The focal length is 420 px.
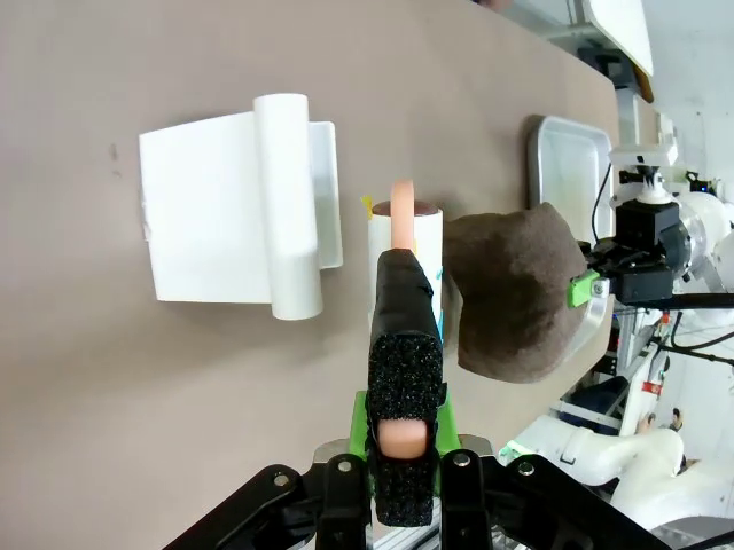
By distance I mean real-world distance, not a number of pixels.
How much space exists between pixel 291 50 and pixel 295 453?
0.32 metres

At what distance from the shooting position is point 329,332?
1.082 feet

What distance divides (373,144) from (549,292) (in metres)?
0.19

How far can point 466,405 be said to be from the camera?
476mm

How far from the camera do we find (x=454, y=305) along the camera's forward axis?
414 millimetres

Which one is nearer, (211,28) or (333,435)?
(211,28)

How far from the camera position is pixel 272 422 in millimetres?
307

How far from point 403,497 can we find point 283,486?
0.126ft

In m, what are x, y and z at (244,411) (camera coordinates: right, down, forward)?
(-0.091, 0.097, 0.290)

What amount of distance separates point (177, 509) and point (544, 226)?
365 millimetres

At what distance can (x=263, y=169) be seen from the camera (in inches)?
7.27

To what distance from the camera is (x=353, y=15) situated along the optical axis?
0.29 m

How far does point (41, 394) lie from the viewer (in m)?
0.19

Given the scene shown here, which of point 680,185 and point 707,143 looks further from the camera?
point 707,143

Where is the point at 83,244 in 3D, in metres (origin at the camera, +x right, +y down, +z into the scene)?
(-0.166, -0.021, 0.203)

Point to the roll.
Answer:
[429,238]

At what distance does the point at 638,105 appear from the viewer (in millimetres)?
1348

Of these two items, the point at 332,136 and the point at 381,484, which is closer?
the point at 381,484
